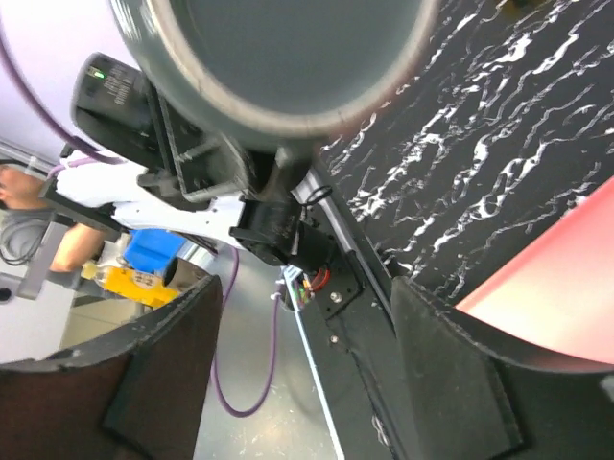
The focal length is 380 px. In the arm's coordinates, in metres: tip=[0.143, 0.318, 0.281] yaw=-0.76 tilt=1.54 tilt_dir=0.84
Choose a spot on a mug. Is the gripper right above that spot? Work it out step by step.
Mug: at (278, 48)
Going straight down, the gripper lands at: (550, 398)
Gap right in the picture ≈ 0.057 m (measured parallel to the ground, though from here the point appears left of the landing spot)
Gap up in the picture ≈ 0.017 m
Picture right, in the arm's axes = (cos(yaw), sin(yaw)) = (cos(-0.76), sin(-0.76)) = (0.725, -0.689)
Picture up, in the arm's axes = (-sin(yaw), cos(yaw)) = (0.689, 0.725)
Move = gap right · picture right + gap up · picture up = 0.057 · (0.725, -0.689) + 0.017 · (0.689, 0.725) = (0.053, -0.027) m
New position = tip + move = (0.143, 0.318) + (0.053, -0.027) = (0.196, 0.291) m
Length of the move = √(0.053² + (-0.027)²) = 0.059 m
Lined up (within 0.02 m)? 0.059 ≥ 0.02, so no
